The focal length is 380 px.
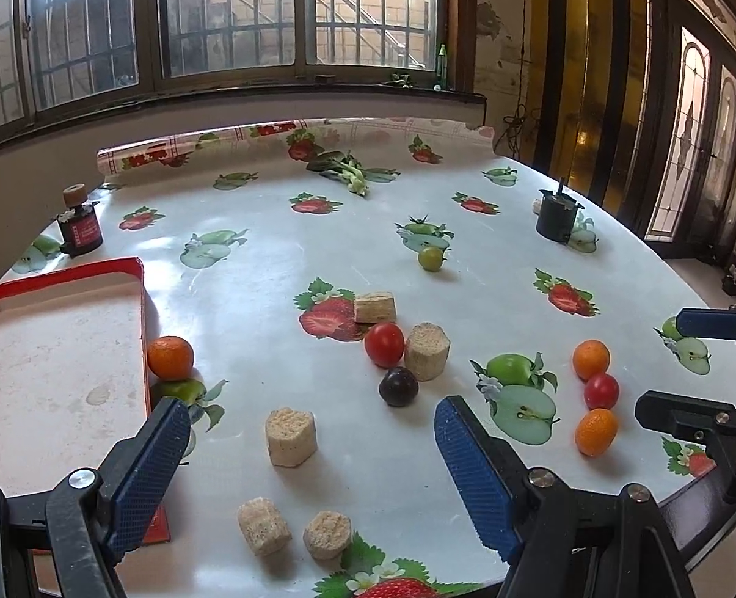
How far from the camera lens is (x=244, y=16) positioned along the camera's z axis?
1213mm

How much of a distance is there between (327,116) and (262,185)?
929 mm

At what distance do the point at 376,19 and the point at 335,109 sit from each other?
1.733 ft

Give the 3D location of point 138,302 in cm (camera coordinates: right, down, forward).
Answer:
(-22.6, 0.4, 32.4)

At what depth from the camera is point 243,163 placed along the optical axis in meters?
0.69

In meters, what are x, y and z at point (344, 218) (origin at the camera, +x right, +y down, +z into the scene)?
(-0.030, -0.109, 0.506)

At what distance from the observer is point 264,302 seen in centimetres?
34.4

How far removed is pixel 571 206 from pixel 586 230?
2.34 inches

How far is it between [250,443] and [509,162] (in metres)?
0.79

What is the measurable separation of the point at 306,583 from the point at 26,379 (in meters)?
0.28

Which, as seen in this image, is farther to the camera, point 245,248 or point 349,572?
point 245,248

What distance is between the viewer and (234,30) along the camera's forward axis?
1237 mm

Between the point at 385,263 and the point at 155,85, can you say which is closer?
the point at 385,263

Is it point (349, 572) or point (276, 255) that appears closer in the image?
point (349, 572)

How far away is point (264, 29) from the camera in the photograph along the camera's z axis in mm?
1269

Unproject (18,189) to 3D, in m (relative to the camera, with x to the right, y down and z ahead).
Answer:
(-1.573, -0.523, 1.110)

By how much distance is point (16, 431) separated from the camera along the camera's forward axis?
0.576 feet

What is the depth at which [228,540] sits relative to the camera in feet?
0.55

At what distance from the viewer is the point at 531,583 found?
46 millimetres

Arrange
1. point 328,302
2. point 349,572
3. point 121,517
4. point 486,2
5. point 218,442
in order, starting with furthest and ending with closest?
point 486,2 → point 328,302 → point 218,442 → point 349,572 → point 121,517

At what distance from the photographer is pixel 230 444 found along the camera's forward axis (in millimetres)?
220

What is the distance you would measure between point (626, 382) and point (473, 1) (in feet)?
5.17

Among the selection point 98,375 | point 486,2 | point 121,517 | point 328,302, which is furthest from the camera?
point 486,2
